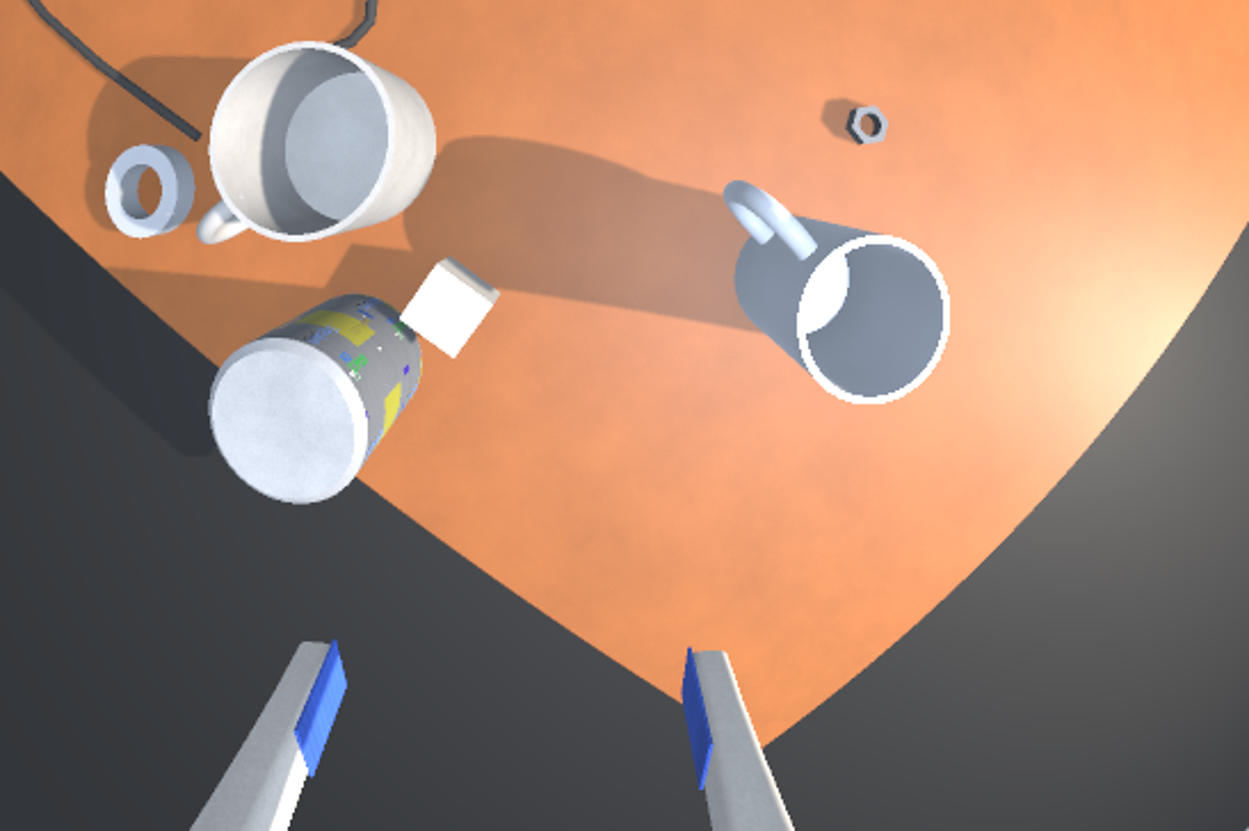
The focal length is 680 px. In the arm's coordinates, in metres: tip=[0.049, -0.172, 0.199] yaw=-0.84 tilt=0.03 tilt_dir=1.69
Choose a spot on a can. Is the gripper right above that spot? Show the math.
Can: at (313, 398)
Where the gripper would land: (555, 346)
Offset right in the picture ≈ -0.092 m
Offset up in the picture ≈ 0.008 m, after correcting for the viewing angle (in raw pixels, the point is below the landing spot)
Picture right, in the arm's axes = (cos(yaw), sin(yaw)) = (cos(-0.84), sin(-0.84)) = (0.667, -0.745)
Picture up, in the arm's axes = (-sin(yaw), cos(yaw)) = (0.745, 0.667)
Move = offset right * picture right + offset up * picture up = -0.092 * (0.667, -0.745) + 0.008 * (0.745, 0.667) = (-0.055, 0.074) m
New position = tip + move = (0.049, -0.172) + (-0.055, 0.074) = (-0.006, -0.098) m
Length of the move = sqrt((-0.055)^2 + 0.074^2) = 0.092 m
Lined up (within 0.02 m)? 0.092 >= 0.02, so no
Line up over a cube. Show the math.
Cube: at (448, 304)
Where the gripper would land: (555, 346)
Offset right in the picture ≈ -0.050 m
Offset up in the picture ≈ 0.030 m
Picture right, in the arm's axes = (cos(yaw), sin(yaw)) = (cos(-0.84), sin(-0.84)) = (0.667, -0.745)
Picture up, in the arm's axes = (-sin(yaw), cos(yaw)) = (0.745, 0.667)
Move = offset right * picture right + offset up * picture up = -0.050 * (0.667, -0.745) + 0.030 * (0.745, 0.667) = (-0.011, 0.057) m
New position = tip + move = (0.049, -0.172) + (-0.011, 0.057) = (0.038, -0.115) m
Length of the move = sqrt((-0.011)^2 + 0.057^2) = 0.058 m
Lined up before the move (within 0.02 m)? 0.058 >= 0.02, so no
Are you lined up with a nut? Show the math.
Nut: at (877, 124)
Where the gripper would land: (555, 346)
Offset right in the picture ≈ 0.171 m
Offset up in the picture ≈ 0.128 m
Picture right, in the arm's axes = (cos(yaw), sin(yaw)) = (cos(-0.84), sin(-0.84)) = (0.667, -0.745)
Picture up, in the arm's axes = (-sin(yaw), cos(yaw)) = (0.745, 0.667)
Move = offset right * picture right + offset up * picture up = 0.171 * (0.667, -0.745) + 0.128 * (0.745, 0.667) = (0.209, -0.042) m
New position = tip + move = (0.049, -0.172) + (0.209, -0.042) = (0.258, -0.214) m
Length of the move = sqrt(0.209^2 + (-0.042)^2) = 0.213 m
Lined up (within 0.02 m)? 0.213 >= 0.02, so no
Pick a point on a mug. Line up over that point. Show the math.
Mug: at (852, 307)
Where the gripper would land: (555, 346)
Offset right in the picture ≈ 0.156 m
Offset up in the picture ≈ 0.029 m
Picture right, in the arm's axes = (cos(yaw), sin(yaw)) = (cos(-0.84), sin(-0.84)) = (0.667, -0.745)
Picture up, in the arm's axes = (-sin(yaw), cos(yaw)) = (0.745, 0.667)
Move = offset right * picture right + offset up * picture up = 0.156 * (0.667, -0.745) + 0.029 * (0.745, 0.667) = (0.126, -0.097) m
New position = tip + move = (0.049, -0.172) + (0.126, -0.097) = (0.175, -0.269) m
Length of the move = sqrt(0.126^2 + (-0.097)^2) = 0.159 m
Lined up before the move (within 0.02 m)? 0.159 >= 0.02, so no
